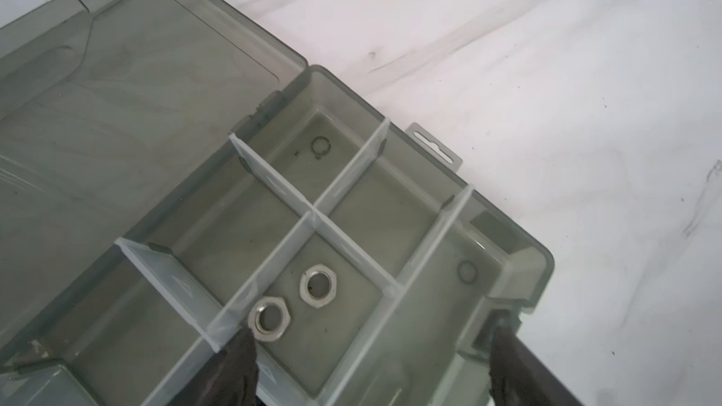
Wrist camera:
If air were blown at the grey organizer box seen at (102, 101) from the photo's middle outward, which way would the grey organizer box seen at (102, 101) be pushed, right or left?
left
Pushing the grey organizer box seen at (102, 101) from its left side in the image, would it travel toward the middle or the edge of the photo?
the middle
